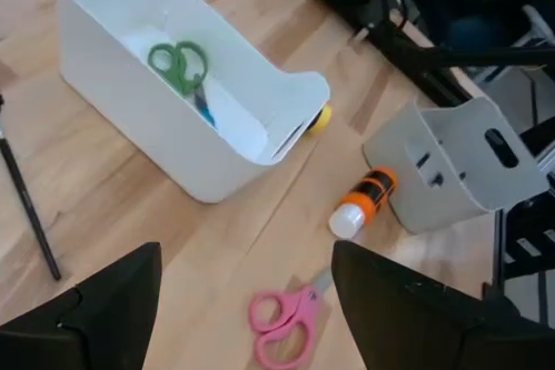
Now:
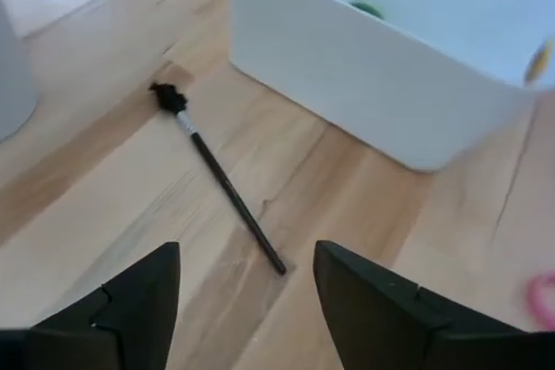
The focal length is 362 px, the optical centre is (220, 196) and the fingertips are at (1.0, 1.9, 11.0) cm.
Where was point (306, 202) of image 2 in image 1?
[98, 218]
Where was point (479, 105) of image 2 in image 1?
[233, 167]
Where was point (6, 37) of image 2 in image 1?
out of view
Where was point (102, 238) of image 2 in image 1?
out of view
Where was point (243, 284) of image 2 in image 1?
[19, 286]
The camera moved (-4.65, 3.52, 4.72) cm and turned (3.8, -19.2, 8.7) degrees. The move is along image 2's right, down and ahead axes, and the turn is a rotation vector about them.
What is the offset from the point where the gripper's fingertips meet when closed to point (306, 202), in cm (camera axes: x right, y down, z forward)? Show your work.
Match in image 1: (98, 218)
Lens distortion: small
With the camera's turn undone = (98, 218) rotated by (-3.8, 19.2, -8.7) degrees = (229, 249)
Disparity in x = 229 − 306 = -77 px
Pixels from centre = 229 − 220 = 9 px
Depth = (focal length × move right − pixels from centre × move ahead) ÷ disparity = (362 × (-4.65) − 9 × 4.72) ÷ (-77) = (-1683.3 − 42.48) ÷ (-77) = -1725.78 ÷ (-77) = 22.4 cm
Right of the camera = (x − centre x) × depth ÷ focal length = (306 − 220) × 22.4 ÷ 362 = 5.3 cm
Down from the camera = (y − centre y) × depth ÷ focal length = (202 − 196) × 22.4 ÷ 362 = 0.4 cm
Offset = (right, down, depth) − fingertips = (5.3, 0.4, 22.4) − (1.0, 1.9, 11.0) = (4.3, -1.5, 11.4) cm
Between the fingers? no
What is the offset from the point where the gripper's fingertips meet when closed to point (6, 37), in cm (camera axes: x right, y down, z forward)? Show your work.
Match in image 1: out of view, so can't triangulate
Depth ≈ 19.9 cm
Right of the camera ≈ -12.0 cm
Down from the camera ≈ -8.9 cm
Offset = (right, down, depth) − fingertips = (-12.0, -8.9, 19.9) − (1.0, 1.9, 11.0) = (-13.0, -10.8, 8.9) cm
Between the fingers? no
